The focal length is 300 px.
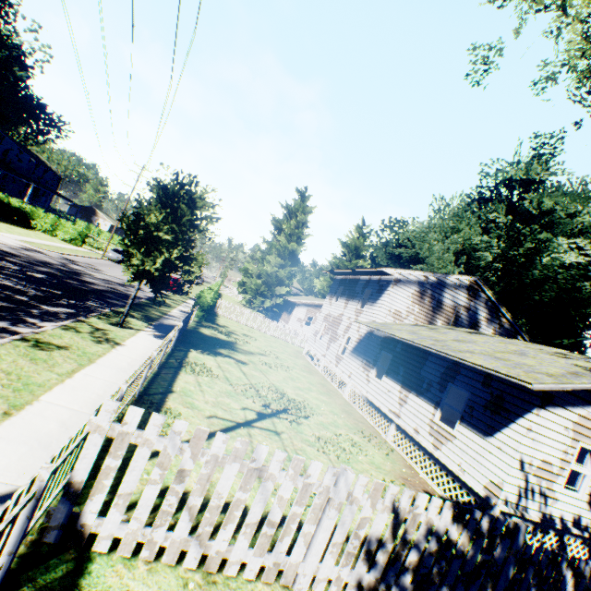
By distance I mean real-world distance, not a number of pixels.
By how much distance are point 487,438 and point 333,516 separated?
7313mm

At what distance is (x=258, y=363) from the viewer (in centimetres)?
1725

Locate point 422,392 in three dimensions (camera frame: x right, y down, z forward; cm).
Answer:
(533, 409, 1240)

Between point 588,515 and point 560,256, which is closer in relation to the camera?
point 588,515

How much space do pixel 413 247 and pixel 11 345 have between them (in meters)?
34.4

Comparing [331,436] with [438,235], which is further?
[438,235]

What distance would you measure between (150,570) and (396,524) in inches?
143

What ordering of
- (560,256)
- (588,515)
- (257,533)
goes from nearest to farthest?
(257,533) < (588,515) < (560,256)

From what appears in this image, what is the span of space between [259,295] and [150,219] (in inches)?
1431

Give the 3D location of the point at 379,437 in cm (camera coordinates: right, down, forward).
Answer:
(378, 642, 1338)

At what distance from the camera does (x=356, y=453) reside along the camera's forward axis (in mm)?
10359

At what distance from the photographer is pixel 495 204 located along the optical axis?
33438 mm

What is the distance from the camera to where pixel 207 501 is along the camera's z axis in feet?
17.8

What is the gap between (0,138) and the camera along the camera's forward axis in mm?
47344

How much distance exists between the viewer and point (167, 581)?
3.84 m

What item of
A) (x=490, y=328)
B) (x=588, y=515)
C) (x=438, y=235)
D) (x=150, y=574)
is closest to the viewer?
(x=150, y=574)

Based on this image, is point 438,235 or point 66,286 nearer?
point 66,286

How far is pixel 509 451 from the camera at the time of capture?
8531 millimetres

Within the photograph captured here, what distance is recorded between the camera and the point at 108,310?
14.4 metres

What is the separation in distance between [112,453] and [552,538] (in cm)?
1264

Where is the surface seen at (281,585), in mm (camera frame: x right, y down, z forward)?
(-215, 4365, 4441)

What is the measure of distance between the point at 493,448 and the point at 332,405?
7.53 m

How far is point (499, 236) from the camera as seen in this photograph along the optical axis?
87.1 feet
